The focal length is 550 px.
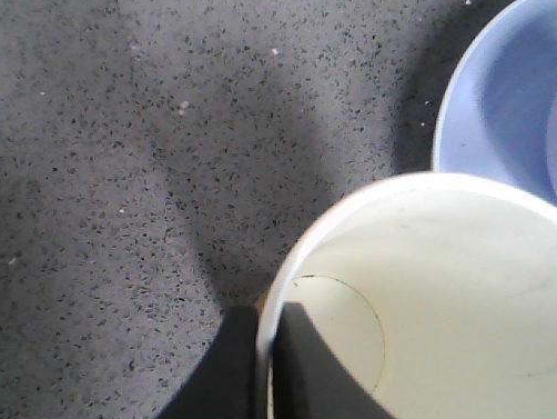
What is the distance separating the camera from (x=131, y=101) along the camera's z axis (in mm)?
258

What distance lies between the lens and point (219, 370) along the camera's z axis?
89 millimetres

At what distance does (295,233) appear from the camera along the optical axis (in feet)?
0.846

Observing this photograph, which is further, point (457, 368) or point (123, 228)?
point (123, 228)

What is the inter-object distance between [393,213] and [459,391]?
62mm

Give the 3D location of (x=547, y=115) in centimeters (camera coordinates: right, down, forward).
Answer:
(13.4, -4.7, 28.1)

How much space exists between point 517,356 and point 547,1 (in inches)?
7.70

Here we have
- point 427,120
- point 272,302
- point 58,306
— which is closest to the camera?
point 272,302

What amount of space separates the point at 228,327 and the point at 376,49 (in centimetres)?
21.3

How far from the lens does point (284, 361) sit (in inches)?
3.75

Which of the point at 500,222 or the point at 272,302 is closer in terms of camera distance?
the point at 272,302

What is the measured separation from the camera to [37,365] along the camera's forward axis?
0.754 feet

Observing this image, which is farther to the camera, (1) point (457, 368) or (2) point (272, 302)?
(1) point (457, 368)

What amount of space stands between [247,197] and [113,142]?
2.64 inches

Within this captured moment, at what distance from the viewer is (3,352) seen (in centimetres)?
22.9

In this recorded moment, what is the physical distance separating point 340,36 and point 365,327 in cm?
15.2

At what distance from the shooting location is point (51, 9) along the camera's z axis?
26.1 centimetres

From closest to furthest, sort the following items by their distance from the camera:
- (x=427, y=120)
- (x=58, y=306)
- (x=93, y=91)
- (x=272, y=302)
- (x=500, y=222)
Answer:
(x=272, y=302)
(x=500, y=222)
(x=58, y=306)
(x=93, y=91)
(x=427, y=120)

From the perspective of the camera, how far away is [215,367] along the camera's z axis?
0.090 meters

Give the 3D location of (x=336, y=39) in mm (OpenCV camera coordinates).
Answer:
(29, -86, 279)

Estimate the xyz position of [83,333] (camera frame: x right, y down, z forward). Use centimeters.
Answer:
(-8.4, 5.3, 23.5)

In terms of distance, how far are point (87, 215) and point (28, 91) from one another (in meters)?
0.065

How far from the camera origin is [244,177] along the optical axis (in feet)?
0.850
